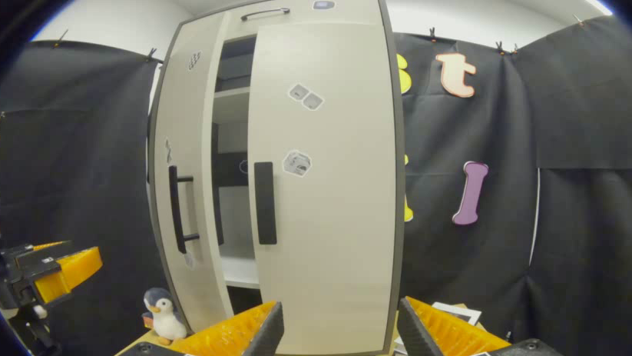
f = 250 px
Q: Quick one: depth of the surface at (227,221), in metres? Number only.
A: 0.743
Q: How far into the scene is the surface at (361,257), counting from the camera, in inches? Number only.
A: 15.7
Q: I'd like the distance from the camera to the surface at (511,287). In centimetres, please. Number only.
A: 77.7
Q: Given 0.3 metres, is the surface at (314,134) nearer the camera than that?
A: No.
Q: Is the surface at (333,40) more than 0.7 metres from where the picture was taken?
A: No.
